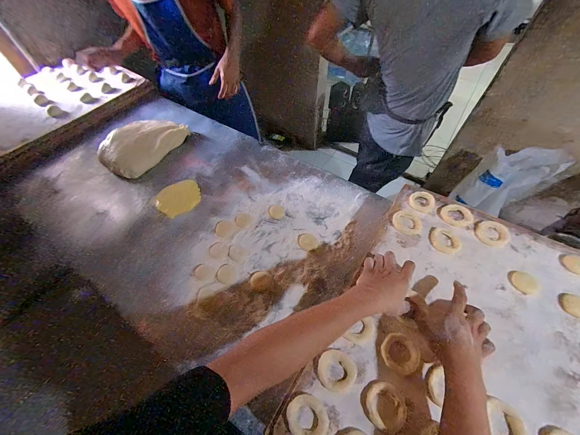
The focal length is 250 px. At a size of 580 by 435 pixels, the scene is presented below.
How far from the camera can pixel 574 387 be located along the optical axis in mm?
398

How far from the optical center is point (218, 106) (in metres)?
1.128

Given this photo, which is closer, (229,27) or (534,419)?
(534,419)

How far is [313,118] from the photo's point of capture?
2138mm

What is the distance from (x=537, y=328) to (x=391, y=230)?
11.74 inches

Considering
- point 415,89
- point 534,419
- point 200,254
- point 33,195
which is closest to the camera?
point 534,419

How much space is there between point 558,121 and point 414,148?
0.888 m

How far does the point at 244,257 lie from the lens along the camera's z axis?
0.627 m

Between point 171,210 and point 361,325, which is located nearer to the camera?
point 361,325

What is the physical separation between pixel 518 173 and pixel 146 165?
67.30 inches

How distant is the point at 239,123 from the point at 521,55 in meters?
1.419

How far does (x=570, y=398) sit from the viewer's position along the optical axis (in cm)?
38.9

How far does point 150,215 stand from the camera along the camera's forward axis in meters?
0.719

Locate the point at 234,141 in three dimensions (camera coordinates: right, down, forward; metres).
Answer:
(-0.203, -0.275, 0.900)

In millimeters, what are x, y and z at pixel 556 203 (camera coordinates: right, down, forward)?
(1497, -80, 1388)

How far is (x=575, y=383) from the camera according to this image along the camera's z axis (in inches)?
15.84

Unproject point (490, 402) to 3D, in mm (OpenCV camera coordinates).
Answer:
(309, 285, 381)

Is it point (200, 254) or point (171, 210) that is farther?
point (171, 210)

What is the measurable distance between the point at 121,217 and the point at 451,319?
816 mm

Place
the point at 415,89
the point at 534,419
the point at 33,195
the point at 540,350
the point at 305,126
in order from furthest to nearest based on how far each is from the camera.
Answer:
the point at 305,126 > the point at 415,89 > the point at 33,195 > the point at 540,350 > the point at 534,419

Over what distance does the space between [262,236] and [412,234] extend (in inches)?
14.48

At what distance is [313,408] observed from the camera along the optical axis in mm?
389

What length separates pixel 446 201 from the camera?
2.043 feet
